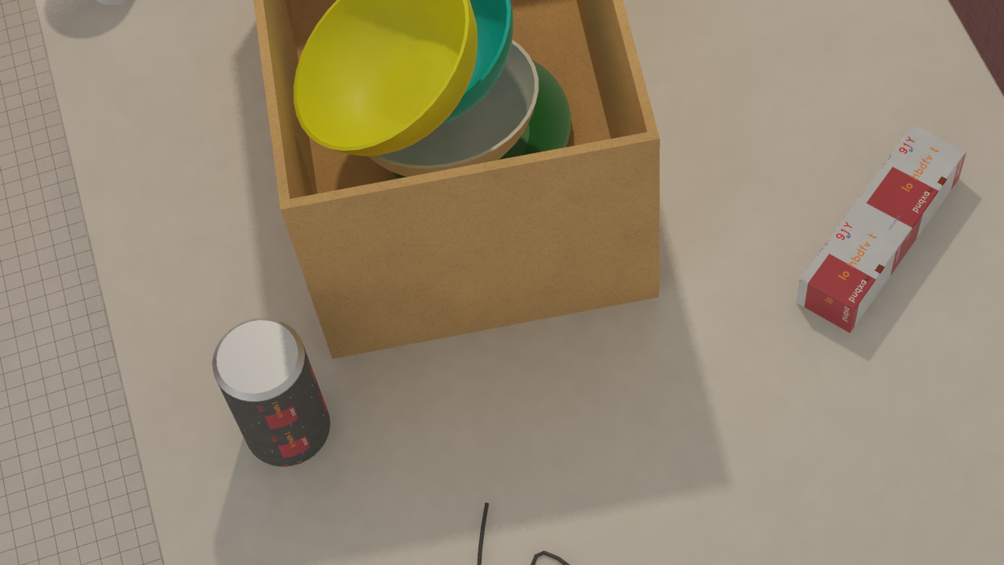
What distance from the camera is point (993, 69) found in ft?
5.67

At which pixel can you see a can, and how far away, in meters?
(272,391), 1.226 meters

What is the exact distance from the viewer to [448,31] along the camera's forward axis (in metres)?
1.31

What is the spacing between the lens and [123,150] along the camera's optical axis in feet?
4.88

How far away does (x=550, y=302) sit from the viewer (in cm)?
135.5

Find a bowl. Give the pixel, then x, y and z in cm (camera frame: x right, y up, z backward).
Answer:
(383, 72), at (-9.0, 16.0, -134.1)

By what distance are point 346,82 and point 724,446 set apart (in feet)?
1.30

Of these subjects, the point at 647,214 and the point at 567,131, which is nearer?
the point at 647,214

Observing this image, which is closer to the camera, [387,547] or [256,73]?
[387,547]

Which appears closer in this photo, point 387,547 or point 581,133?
point 387,547

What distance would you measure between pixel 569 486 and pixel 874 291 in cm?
27.9

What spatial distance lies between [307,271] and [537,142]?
275mm

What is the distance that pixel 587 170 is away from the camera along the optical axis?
1.21 meters

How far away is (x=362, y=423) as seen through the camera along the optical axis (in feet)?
4.41

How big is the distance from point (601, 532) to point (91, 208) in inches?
20.11

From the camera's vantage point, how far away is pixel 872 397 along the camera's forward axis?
1.32 metres

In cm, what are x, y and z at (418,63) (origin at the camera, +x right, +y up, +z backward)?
(-6.3, 16.5, -132.6)

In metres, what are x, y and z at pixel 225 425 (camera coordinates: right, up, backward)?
(-0.212, -0.110, -1.350)

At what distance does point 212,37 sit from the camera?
1539 millimetres
